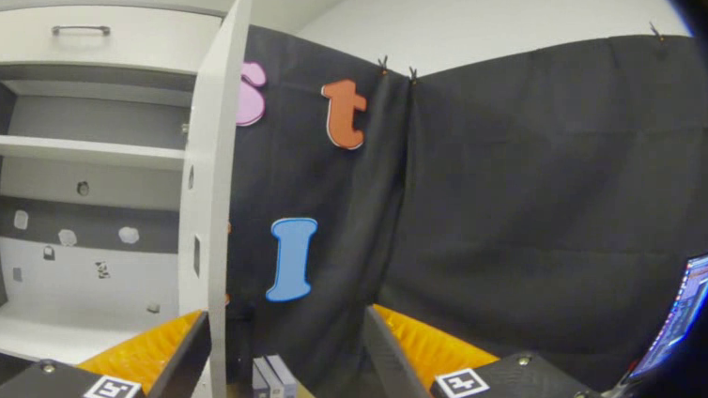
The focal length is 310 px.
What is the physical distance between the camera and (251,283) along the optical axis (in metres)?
0.858

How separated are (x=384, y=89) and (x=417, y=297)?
0.884m

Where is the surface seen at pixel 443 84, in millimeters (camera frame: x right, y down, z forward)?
(378, -500, 1089)

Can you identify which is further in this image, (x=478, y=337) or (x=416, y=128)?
(x=416, y=128)

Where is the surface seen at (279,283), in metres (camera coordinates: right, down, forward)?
(-0.229, 0.314, 0.915)

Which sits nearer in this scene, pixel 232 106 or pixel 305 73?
pixel 232 106

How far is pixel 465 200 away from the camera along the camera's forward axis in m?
0.961

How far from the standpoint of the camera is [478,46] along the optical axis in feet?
3.710

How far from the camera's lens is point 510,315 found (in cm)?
77.0

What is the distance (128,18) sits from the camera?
331 millimetres

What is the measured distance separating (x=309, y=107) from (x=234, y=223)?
483 millimetres

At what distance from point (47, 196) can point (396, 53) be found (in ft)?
5.471

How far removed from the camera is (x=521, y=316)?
744 mm

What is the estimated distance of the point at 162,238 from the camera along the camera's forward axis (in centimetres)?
64.5

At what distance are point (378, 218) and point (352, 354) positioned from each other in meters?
0.674

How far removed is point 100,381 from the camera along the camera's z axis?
52mm

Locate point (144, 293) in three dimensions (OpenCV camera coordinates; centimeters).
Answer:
(-52.7, 29.4, 61.1)

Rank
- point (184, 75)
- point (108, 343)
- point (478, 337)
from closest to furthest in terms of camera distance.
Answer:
point (184, 75), point (108, 343), point (478, 337)

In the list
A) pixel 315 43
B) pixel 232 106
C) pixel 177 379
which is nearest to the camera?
pixel 177 379

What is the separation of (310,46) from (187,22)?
0.628 m

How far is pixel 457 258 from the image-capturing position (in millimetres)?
944

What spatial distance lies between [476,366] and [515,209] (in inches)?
34.15
